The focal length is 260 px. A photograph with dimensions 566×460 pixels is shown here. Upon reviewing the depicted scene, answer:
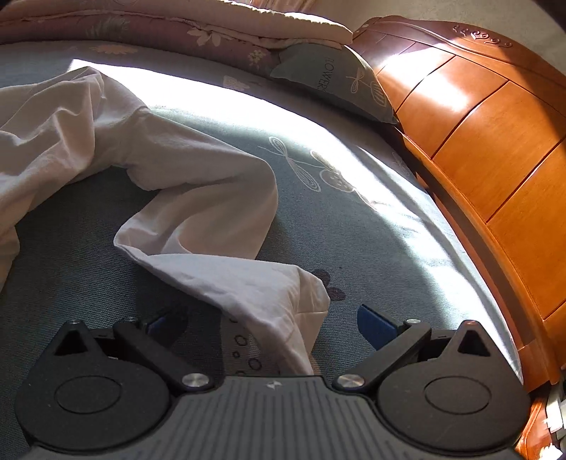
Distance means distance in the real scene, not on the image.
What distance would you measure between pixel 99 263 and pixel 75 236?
0.03 m

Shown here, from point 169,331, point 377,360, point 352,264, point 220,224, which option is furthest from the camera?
point 352,264

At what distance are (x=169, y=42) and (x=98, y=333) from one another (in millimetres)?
889

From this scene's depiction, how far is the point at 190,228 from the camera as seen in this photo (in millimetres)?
190

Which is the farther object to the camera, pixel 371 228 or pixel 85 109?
pixel 371 228

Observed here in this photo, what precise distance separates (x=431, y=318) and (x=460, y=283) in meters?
0.15

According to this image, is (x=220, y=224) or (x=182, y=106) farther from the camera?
(x=182, y=106)

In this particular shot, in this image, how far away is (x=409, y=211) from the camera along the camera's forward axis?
1.414 ft

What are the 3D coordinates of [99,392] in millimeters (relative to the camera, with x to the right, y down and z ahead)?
(-43, 36, 47)

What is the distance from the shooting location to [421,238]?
37.7 centimetres

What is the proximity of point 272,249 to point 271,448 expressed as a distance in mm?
193

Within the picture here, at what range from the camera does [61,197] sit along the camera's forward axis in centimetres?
16.5

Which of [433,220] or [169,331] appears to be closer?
[169,331]

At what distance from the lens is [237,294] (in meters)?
0.11

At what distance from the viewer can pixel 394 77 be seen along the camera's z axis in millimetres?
796

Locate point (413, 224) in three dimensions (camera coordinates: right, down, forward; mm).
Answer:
(232, -32, 396)

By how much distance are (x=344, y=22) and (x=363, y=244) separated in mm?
2090

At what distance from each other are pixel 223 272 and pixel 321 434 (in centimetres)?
9.1

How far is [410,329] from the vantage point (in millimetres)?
83

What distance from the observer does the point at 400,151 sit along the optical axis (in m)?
0.71

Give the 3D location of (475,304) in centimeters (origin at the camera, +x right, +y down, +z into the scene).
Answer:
(31.8, 9.6, 31.8)

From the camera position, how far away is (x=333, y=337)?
194mm

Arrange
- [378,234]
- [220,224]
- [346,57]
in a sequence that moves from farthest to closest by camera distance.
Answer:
[346,57], [378,234], [220,224]
